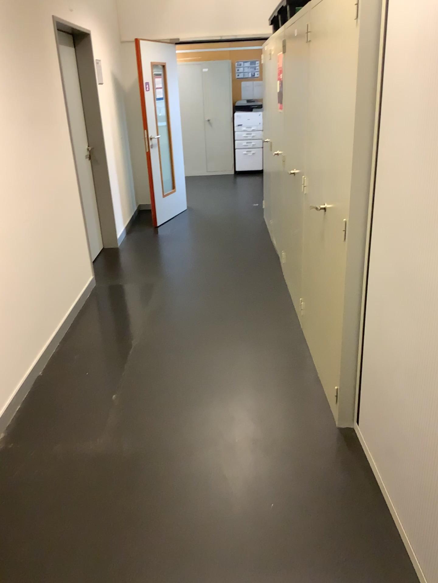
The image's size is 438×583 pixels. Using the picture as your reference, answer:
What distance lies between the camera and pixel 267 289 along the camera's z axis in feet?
12.8

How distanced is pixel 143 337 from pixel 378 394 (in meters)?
1.77

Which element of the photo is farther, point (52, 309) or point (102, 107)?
point (102, 107)

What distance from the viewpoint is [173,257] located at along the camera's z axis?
15.6 ft

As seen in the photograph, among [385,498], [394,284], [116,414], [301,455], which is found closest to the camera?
[394,284]

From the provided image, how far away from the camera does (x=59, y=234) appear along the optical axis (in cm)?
326

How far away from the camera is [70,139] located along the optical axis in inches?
156

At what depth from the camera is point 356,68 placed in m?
1.76

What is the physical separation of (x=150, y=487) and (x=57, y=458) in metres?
0.49

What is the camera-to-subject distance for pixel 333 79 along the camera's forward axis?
6.71 feet

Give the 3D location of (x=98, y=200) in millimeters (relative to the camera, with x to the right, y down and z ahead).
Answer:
(-1167, -826, 4723)

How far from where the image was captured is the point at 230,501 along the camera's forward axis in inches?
75.1

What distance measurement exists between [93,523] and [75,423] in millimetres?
651

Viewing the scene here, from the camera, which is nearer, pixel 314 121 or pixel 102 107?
pixel 314 121

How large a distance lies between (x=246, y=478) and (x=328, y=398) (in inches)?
26.2

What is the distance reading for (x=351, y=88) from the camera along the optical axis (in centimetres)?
182

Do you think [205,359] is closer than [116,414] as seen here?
No

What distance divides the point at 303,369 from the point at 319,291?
506 mm

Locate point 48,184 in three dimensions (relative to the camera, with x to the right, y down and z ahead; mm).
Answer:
(-1079, -640, 3078)

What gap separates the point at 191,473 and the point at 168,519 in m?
0.24

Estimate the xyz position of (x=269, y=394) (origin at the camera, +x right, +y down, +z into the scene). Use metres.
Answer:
(0.27, 0.58, 2.56)

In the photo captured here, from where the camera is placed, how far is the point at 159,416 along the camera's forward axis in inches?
95.7

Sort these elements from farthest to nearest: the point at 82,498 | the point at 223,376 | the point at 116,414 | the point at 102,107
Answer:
1. the point at 102,107
2. the point at 223,376
3. the point at 116,414
4. the point at 82,498
